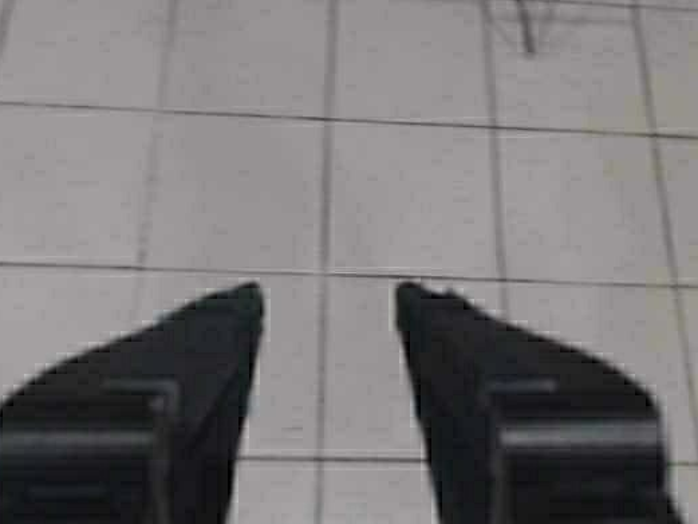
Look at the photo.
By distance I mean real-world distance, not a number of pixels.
Say how far the spot at x=109, y=257 is from the spot at x=153, y=39. Answer in a sentence.
Answer:
As the crow flies, the spot at x=109, y=257 to the spot at x=153, y=39 is 40 centimeters.
From this vantage point, how far off is the spot at x=290, y=292? Answer in a sentence.
Answer:
The z-distance from the camera to the spot at x=290, y=292 is 135 centimeters.
Depth of the spot at x=109, y=257 from the viewer? Answer in a sentence.
Answer:
Along the camera's viewing axis, the spot at x=109, y=257 is 135 centimeters out.
How far away from the viewer does the spot at x=403, y=508 sit? Answer in a sentence.
Answer:
The z-distance from the camera to the spot at x=403, y=508 is 125 centimeters.
Is the spot at x=324, y=391 farther from the camera than the spot at x=336, y=38?
Answer:
no
Tell me how far into the scene the spot at x=537, y=105 sits, measured from the camera. Answer in a sentence.
Answer:
The distance between the lens and the spot at x=537, y=105 is 150 centimeters.
Could you estimate how far the spot at x=153, y=39 is from the camera? Answer in a sentence.
Answer:
In this image, the depth of the spot at x=153, y=39 is roughly 149 centimeters.
